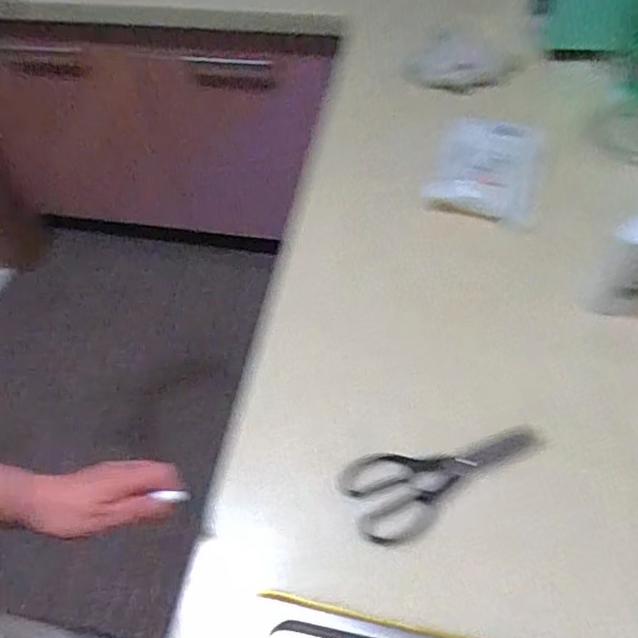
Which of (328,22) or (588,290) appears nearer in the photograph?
(588,290)

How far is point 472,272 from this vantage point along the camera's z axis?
721 mm

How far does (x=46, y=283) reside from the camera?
168.7 centimetres

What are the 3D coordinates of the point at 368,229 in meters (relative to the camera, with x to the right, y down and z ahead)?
(0.067, -0.122, 0.787)

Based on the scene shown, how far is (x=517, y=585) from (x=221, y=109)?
1.197 meters

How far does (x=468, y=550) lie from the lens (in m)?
0.537

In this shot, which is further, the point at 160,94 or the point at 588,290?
the point at 160,94

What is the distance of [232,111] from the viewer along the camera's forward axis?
1363mm

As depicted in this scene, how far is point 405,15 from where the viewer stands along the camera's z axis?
45.91 inches

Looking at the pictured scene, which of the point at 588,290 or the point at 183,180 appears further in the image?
the point at 183,180

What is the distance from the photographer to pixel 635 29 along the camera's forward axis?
802 millimetres

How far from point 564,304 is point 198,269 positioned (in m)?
1.298

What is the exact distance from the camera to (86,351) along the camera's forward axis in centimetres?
168.7

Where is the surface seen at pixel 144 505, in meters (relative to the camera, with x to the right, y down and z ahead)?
(-0.150, 0.160, 0.486)

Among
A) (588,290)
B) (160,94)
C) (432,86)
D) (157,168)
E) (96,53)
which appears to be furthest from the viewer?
(157,168)

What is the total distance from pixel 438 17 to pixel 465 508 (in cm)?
100.1

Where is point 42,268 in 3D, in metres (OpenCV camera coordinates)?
(-0.838, -0.154, 1.711)

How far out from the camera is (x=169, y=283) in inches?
68.83

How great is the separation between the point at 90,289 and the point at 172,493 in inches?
53.86

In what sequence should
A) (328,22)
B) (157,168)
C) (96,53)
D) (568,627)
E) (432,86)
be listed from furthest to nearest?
(157,168)
(96,53)
(328,22)
(432,86)
(568,627)

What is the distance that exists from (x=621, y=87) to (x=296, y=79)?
0.636 meters

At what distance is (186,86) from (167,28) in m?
0.176

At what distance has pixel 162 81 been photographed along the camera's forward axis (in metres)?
1.308
